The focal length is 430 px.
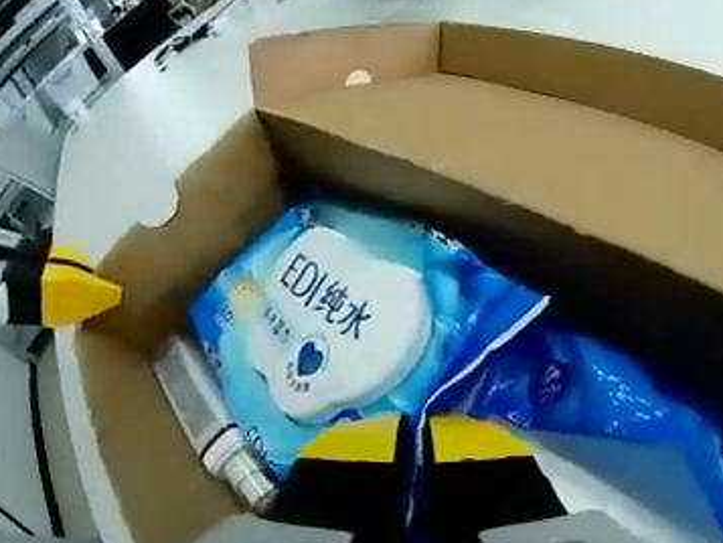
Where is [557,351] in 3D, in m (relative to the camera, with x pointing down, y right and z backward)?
(0.025, 0.057, -0.115)

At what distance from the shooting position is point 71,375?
31.6 cm

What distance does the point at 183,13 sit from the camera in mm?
4668

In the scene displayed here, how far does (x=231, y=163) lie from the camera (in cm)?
22.1

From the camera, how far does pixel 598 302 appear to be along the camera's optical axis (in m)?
0.107

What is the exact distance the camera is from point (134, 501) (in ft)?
0.383

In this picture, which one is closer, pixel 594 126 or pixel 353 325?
pixel 353 325

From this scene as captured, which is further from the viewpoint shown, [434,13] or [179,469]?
[434,13]

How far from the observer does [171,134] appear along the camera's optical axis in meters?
0.532

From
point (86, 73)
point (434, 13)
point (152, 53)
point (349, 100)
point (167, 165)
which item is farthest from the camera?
point (86, 73)

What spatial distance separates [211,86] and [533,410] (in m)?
0.642

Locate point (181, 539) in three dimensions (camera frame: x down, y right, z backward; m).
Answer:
(0.094, -0.065, -0.117)

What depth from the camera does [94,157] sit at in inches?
27.58

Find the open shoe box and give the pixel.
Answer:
(616,185)

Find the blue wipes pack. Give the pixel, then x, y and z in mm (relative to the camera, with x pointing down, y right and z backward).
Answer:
(353, 317), at (17, -3, -156)

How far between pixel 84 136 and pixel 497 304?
115.4 cm

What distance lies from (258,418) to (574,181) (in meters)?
0.150

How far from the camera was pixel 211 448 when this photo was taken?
0.178 metres

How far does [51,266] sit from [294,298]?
0.439 ft
